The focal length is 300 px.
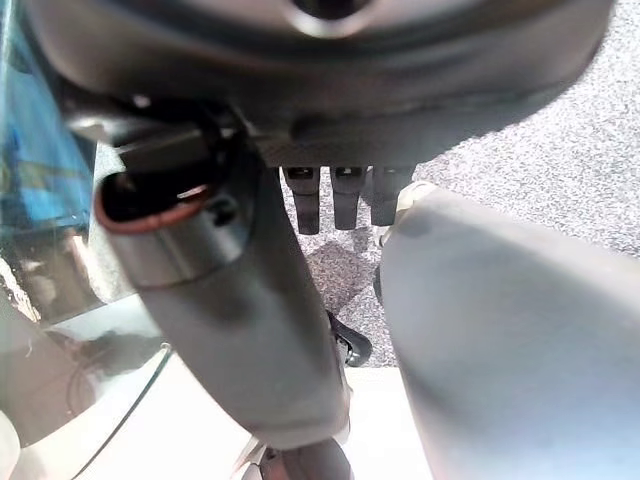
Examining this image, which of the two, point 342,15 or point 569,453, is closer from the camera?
point 342,15

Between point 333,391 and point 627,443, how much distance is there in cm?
7.4

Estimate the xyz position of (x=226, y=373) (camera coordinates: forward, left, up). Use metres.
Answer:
(0.081, 0.025, -0.034)

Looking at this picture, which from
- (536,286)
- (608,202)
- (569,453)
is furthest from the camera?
(608,202)

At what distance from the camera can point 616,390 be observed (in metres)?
0.072

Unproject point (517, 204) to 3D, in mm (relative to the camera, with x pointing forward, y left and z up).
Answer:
(569, -372, 79)

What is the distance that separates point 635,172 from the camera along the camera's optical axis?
51.7 cm

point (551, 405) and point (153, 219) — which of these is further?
point (551, 405)

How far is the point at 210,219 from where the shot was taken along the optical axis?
0.061 metres

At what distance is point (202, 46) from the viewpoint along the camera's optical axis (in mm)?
43

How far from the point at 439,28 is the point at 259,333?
7.1cm

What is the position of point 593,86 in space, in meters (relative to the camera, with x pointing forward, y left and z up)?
(0.518, -0.474, 0.276)

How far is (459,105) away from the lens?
0.176 feet

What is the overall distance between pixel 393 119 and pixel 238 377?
7.4cm

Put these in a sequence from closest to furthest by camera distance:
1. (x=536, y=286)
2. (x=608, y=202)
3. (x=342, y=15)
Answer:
(x=342, y=15)
(x=536, y=286)
(x=608, y=202)

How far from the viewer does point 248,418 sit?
0.297 ft

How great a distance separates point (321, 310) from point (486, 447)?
0.059m

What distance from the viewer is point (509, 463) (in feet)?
0.253

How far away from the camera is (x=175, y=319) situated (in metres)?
0.069

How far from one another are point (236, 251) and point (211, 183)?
1.5 centimetres

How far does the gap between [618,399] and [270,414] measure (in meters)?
0.091

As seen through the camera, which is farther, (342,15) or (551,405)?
(551,405)

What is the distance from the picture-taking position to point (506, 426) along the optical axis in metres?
0.083
